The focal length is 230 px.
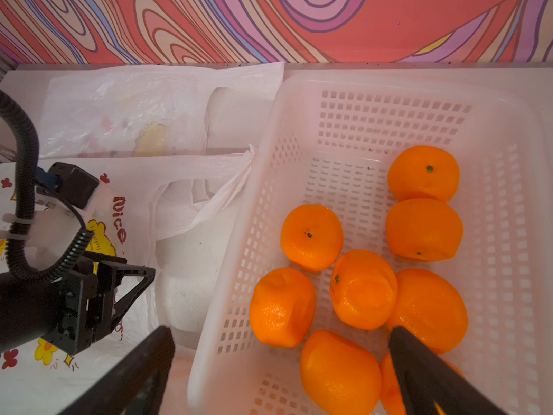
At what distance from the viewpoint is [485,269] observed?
0.721ft

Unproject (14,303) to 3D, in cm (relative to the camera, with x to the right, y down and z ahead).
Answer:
(-19.9, 6.8, 17.9)

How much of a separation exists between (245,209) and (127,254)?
8.49 inches

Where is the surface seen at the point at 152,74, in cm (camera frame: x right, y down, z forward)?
(-22.1, -22.2, 41.8)

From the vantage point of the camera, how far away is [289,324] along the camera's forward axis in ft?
0.740

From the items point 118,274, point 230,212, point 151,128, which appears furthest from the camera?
point 151,128

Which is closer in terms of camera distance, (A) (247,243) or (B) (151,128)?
(A) (247,243)

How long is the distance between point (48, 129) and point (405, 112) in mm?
617

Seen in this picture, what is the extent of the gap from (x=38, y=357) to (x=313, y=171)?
438mm

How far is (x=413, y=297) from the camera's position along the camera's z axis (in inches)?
8.76

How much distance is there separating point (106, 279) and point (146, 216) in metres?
0.140

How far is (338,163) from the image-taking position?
1.139ft

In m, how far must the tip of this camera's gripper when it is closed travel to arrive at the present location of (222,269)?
0.136

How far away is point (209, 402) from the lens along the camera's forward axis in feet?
0.634

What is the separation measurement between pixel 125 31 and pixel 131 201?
34.9cm

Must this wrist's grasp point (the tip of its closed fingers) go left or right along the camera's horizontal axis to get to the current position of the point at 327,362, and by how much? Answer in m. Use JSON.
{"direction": "right", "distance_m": 0.043}

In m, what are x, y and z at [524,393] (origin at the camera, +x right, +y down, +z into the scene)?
(0.182, 0.127, 0.168)

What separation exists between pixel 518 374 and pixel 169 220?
1.285 feet

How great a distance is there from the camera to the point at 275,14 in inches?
15.73

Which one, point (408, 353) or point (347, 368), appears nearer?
point (408, 353)

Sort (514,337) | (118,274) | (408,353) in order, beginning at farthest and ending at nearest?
1. (118,274)
2. (514,337)
3. (408,353)

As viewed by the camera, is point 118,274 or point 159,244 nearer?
point 118,274

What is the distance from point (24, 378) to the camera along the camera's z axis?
30.7 cm

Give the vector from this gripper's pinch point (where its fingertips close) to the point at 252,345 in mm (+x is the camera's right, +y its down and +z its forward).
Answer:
(-29, 90, 159)

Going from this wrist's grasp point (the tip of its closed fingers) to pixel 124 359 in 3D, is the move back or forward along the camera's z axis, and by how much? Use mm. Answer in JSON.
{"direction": "back", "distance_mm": 22}

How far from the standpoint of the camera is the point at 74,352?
0.200 metres

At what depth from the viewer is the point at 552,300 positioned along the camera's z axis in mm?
173
